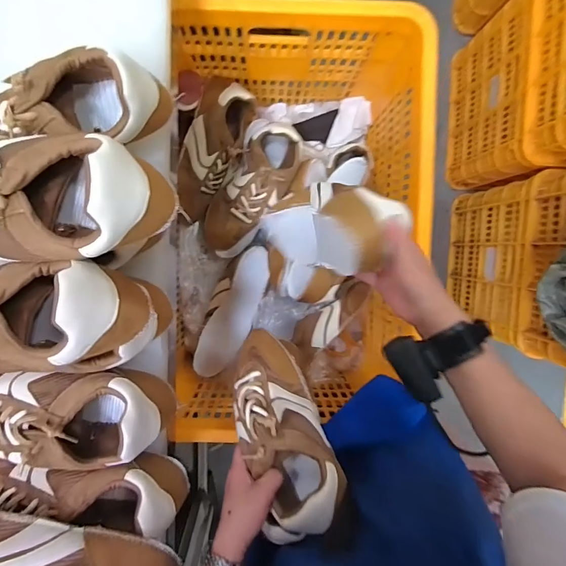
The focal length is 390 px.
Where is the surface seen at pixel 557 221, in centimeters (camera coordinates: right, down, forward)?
(55.7, -12.5, 78.5)

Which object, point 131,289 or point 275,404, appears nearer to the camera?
point 131,289

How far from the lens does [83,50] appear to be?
0.36 m

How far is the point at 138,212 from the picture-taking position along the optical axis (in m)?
0.30

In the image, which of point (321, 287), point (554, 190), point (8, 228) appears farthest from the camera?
point (554, 190)

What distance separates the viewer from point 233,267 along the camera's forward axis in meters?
0.74

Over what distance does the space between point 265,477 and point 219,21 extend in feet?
1.95

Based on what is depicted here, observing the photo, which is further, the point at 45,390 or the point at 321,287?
the point at 321,287

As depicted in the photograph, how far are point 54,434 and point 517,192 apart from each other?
998 millimetres

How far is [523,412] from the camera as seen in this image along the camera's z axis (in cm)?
34.6

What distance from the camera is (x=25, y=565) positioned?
0.34 m

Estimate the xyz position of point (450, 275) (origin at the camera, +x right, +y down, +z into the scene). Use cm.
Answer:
(52.7, -2.3, 122.1)

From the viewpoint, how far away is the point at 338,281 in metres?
0.68

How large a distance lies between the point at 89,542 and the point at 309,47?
26.87 inches

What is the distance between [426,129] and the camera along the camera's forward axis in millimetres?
534

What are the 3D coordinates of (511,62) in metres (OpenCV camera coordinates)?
(0.529, -0.512, 0.899)

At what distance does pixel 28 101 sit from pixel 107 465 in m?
0.36

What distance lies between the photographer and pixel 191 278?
755 mm

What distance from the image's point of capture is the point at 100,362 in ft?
1.26

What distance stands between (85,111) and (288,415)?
16.06 inches

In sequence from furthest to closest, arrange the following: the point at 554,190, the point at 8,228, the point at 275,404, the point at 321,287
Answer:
1. the point at 554,190
2. the point at 321,287
3. the point at 275,404
4. the point at 8,228

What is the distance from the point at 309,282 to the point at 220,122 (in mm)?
313

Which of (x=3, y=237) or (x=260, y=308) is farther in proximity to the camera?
(x=260, y=308)
